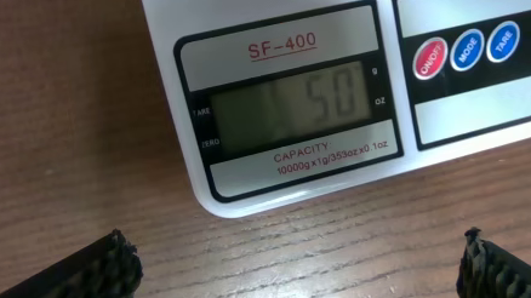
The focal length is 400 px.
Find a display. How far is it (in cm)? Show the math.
Position in the image: (281, 105)
Opposite edges: (217, 126), (366, 88)
Size in the image = √((366 - 217)² + (126 - 88)²) = 154 px
True size ≈ 5.2 cm
Distance from the camera = focal length · true size / size in the image = 400 · 5.2 / 154 = 13.5 cm
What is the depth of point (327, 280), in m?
0.15
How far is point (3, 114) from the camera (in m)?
0.14
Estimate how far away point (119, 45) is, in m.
0.14
